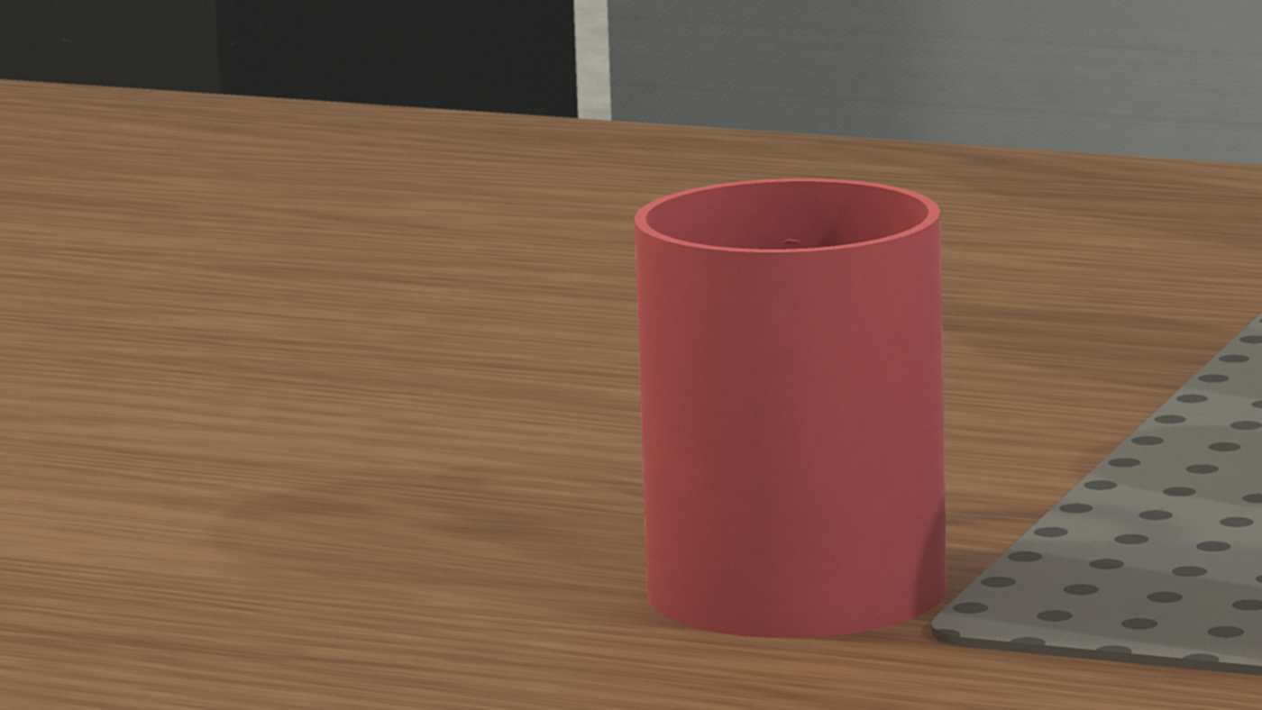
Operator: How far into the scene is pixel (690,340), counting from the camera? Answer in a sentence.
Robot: From the lens, pixel (690,340) is about 1.39 m away.
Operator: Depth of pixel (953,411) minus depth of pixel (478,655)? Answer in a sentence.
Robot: With pixel (478,655) set to zero depth, pixel (953,411) sits at 0.21 m.
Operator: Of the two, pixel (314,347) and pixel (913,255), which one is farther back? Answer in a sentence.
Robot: Of pixel (314,347) and pixel (913,255), the more remote from the camera is pixel (314,347).
